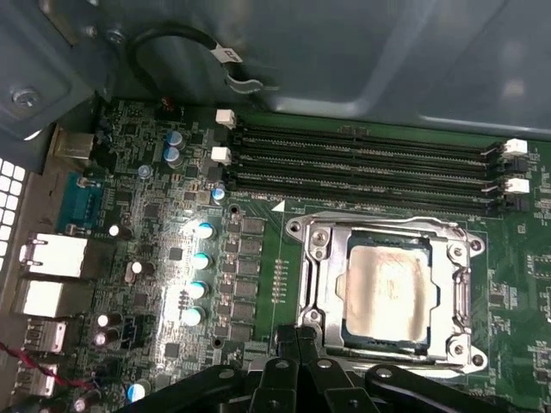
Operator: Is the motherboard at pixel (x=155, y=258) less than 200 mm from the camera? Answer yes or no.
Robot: yes
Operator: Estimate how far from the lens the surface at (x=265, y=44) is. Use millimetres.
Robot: 143 mm
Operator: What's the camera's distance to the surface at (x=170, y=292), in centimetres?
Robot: 16.9 cm
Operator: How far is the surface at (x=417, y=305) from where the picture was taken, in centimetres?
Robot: 16.2 cm
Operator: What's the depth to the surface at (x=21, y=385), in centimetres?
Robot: 14.5 cm
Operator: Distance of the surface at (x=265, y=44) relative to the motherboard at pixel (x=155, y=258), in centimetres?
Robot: 11.4 cm
